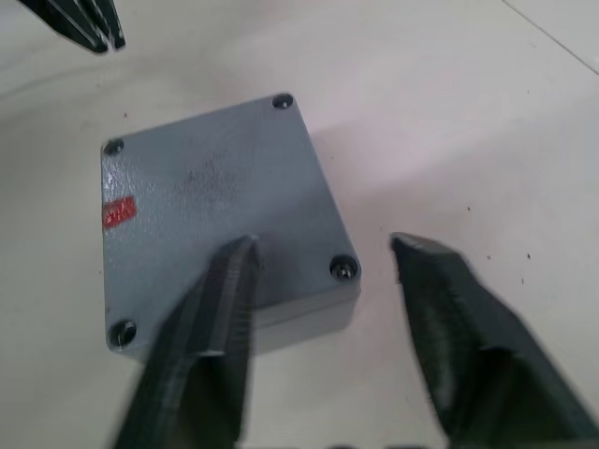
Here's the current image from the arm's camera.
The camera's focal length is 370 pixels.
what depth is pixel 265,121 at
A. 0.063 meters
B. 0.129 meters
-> B
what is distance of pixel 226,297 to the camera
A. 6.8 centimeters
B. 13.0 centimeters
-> A
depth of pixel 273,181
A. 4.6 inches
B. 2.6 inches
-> A
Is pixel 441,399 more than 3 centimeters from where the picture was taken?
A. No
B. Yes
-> B
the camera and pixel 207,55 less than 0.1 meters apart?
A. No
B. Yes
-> A
